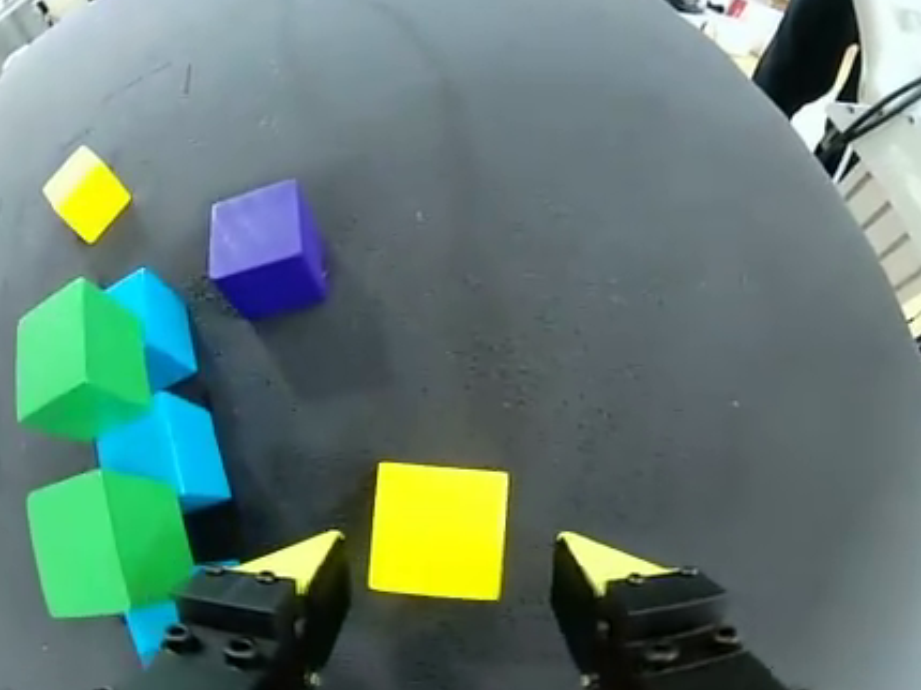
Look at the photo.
(1) Does reaching the blue cube near 168,350 with the camera take a longer move than reaching the green cube near 78,358?
Solution: Yes
(2) To spot the green cube near 78,358 near the end of an edge-to-edge sweep of the photo, should the sweep begin at the right or left edge?
Solution: Right
(3) In standard image coordinates, where y grows downward, which of the purple cube near 268,273 or the yellow cube near 440,515 has the smaller y value?
Solution: The purple cube
(4) Swinging the camera left or right: which one points it more at the purple cube near 268,273?
Solution: Left
(5) If an ultrasonic sensor beside the lens pinged both, which echo would return first: the purple cube near 268,273 or the green cube near 78,358?
Solution: The green cube
(6) If you kept only the pixel columns with index below width / 2, would the blue cube near 168,350 still be visible?
Solution: Yes
